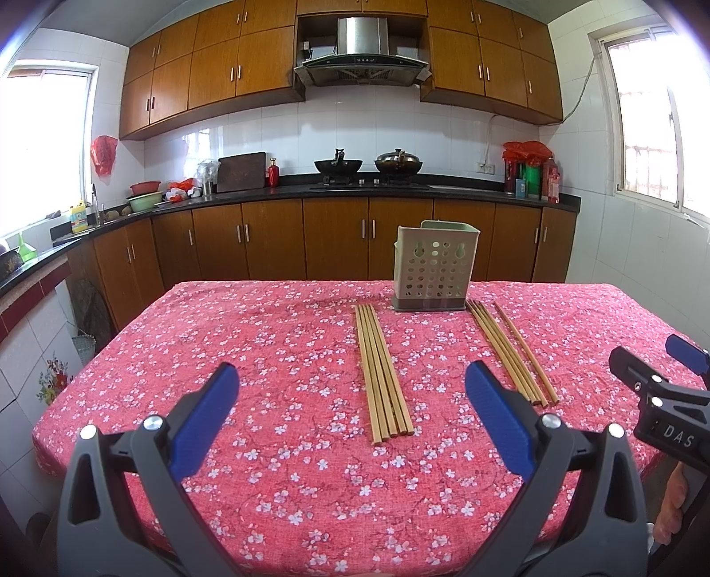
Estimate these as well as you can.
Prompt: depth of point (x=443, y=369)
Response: approx. 0.31 meters

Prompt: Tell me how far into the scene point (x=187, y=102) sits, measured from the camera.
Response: approx. 1.35 meters

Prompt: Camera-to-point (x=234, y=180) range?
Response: approx. 1.88 meters

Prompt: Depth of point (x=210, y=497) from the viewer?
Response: approx. 0.15 meters

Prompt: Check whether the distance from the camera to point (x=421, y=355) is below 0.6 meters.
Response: yes

